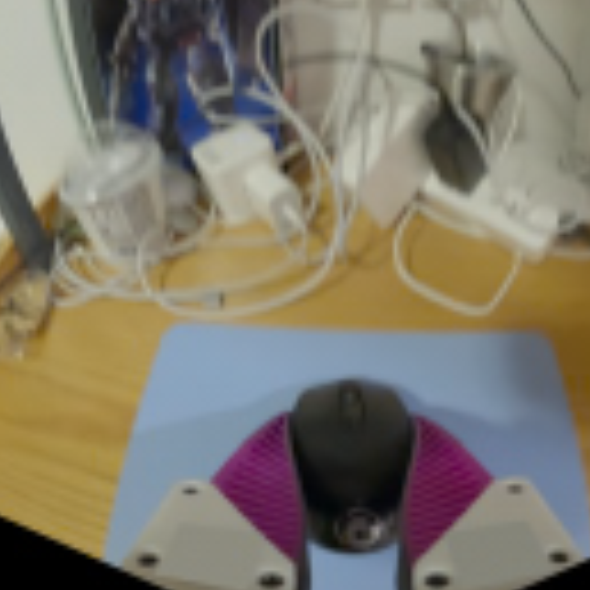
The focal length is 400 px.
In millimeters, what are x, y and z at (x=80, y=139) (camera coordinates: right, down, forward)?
(-295, -198, 449)

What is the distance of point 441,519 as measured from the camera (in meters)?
0.088

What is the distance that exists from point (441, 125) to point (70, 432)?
33.5cm

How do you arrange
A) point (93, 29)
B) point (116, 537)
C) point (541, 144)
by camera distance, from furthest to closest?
point (541, 144) → point (93, 29) → point (116, 537)

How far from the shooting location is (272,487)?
0.357 ft

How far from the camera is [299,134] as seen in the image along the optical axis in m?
0.382

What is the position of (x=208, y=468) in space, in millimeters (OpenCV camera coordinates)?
(-51, 98, 207)

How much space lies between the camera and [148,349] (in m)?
0.267

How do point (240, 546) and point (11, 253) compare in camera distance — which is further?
point (11, 253)

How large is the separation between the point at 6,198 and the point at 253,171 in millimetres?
222

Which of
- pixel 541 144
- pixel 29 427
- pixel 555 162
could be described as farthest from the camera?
pixel 541 144

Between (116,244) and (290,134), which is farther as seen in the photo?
(290,134)

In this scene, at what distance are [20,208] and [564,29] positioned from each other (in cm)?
55.6

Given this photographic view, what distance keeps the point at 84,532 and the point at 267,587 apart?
7.27 inches

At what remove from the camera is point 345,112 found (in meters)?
0.401

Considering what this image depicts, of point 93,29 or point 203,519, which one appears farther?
point 93,29

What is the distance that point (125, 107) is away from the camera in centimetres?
34.8

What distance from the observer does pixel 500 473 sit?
7.15 inches

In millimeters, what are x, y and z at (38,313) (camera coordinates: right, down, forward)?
(-214, 19, 281)

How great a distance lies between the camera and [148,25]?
281mm

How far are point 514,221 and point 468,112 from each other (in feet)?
0.323

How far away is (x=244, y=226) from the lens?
0.346 metres

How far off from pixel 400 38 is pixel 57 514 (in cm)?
49.1
